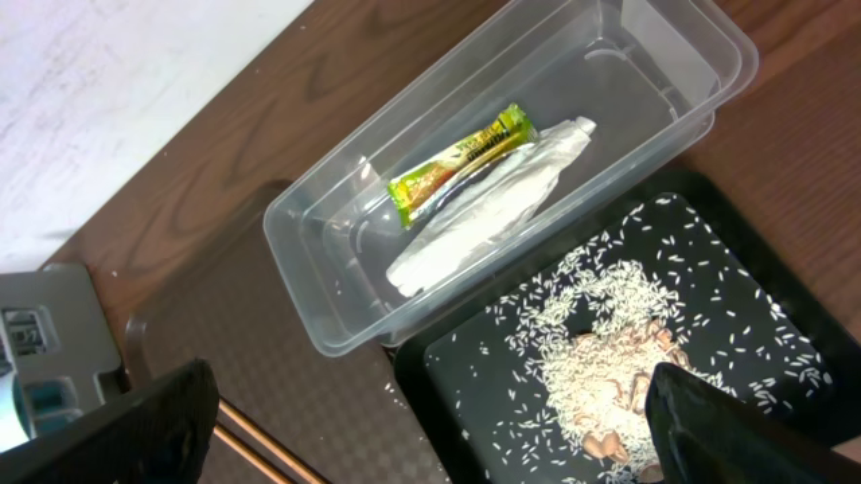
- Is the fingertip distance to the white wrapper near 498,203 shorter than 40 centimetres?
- Yes.
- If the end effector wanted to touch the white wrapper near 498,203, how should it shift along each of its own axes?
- Right 5.5 centimetres, down 4.7 centimetres, forward 25.7 centimetres.
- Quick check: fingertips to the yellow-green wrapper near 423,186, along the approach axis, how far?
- Around 29.0 centimetres.
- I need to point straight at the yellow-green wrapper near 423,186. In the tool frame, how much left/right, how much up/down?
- Left 0.5 centimetres, down 4.3 centimetres.
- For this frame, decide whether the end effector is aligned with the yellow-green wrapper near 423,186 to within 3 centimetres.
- No.
